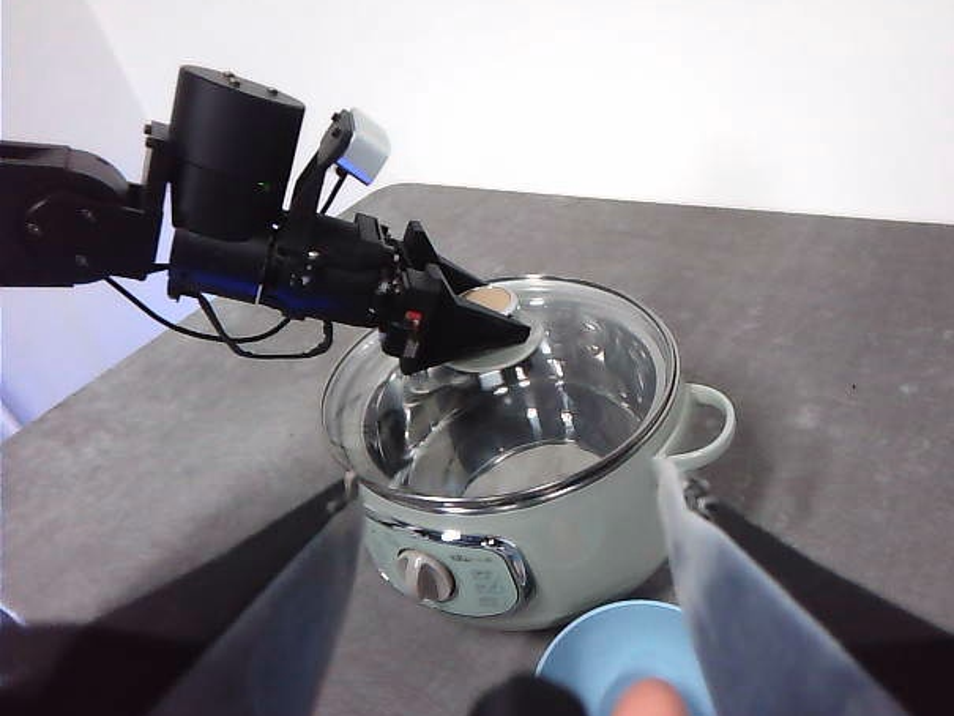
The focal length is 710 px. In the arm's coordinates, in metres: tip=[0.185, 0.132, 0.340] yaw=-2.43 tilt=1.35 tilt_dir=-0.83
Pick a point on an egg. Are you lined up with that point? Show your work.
Egg: pixel (650, 708)
Spot straight below the gripper: below the picture
Gap right in the picture: about 0.031 m
Gap up in the picture: about 0.112 m
Picture right, in the arm's axes = (cos(yaw), sin(yaw)) = (cos(-2.43), sin(-2.43)) = (-0.757, -0.653)
Picture up, in the arm's axes = (-sin(yaw), cos(yaw)) = (0.653, -0.757)
Move = gap right * picture right + gap up * picture up = 0.031 * (-0.757, -0.653) + 0.112 * (0.653, -0.757) = (0.050, -0.105) m
Goal = tip + move = (0.185, 0.132) + (0.050, -0.105) = (0.235, 0.027) m
Length of the move = sqrt(0.050^2 + (-0.105)^2) = 0.116 m
Lined up (within 0.02 m)? 0.116 >= 0.02, so no
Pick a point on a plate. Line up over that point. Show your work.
Plate: pixel (592, 656)
Spot straight below the gripper: below the picture
Gap right in the picture: about 0.003 m
Gap up in the picture: about 0.147 m
Picture right, in the arm's axes = (cos(yaw), sin(yaw)) = (cos(-2.43), sin(-2.43)) = (-0.757, -0.653)
Picture up, in the arm's axes = (-sin(yaw), cos(yaw)) = (0.653, -0.757)
Move = gap right * picture right + gap up * picture up = 0.003 * (-0.757, -0.653) + 0.147 * (0.653, -0.757) = (0.094, -0.113) m
Goal = tip + move = (0.185, 0.132) + (0.094, -0.113) = (0.279, 0.019) m
Length of the move = sqrt(0.094^2 + (-0.113)^2) = 0.147 m
Already lined up (within 0.02 m)? 0.147 >= 0.02, so no
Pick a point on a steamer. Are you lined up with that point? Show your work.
Steamer: pixel (536, 532)
Spot straight below the gripper: below the picture
Gap right in the picture: about -0.018 m
Gap up in the picture: about 0.173 m
Picture right, in the arm's axes = (cos(yaw), sin(yaw)) = (cos(-2.43), sin(-2.43)) = (-0.757, -0.653)
Picture up, in the arm's axes = (-sin(yaw), cos(yaw)) = (0.653, -0.757)
Move = gap right * picture right + gap up * picture up = -0.018 * (-0.757, -0.653) + 0.173 * (0.653, -0.757) = (0.127, -0.119) m
Goal = tip + move = (0.185, 0.132) + (0.127, -0.119) = (0.312, 0.013) m
Length of the move = sqrt(0.127^2 + (-0.119)^2) = 0.174 m
Lined up (within 0.02 m)? 0.174 >= 0.02, so no
